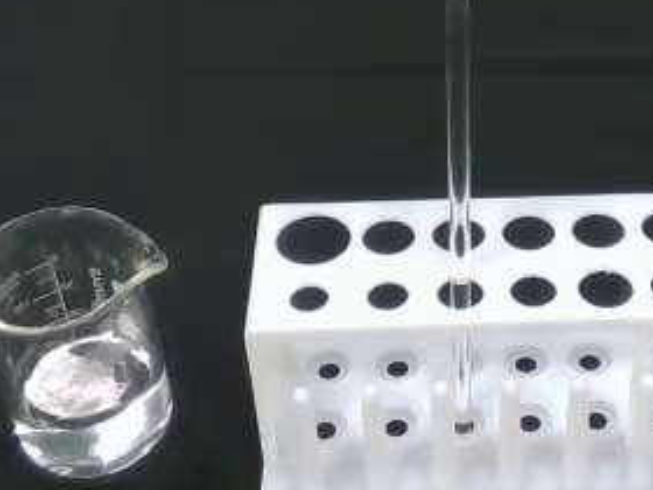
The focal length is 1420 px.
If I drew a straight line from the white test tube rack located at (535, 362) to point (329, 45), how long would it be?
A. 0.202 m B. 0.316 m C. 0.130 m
B
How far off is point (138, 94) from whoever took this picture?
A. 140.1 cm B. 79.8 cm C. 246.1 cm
B
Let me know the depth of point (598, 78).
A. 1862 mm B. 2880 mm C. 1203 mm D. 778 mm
D
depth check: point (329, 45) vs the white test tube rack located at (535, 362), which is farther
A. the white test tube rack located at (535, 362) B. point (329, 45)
B
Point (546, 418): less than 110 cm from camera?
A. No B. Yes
B
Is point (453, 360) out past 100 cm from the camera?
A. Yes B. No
B
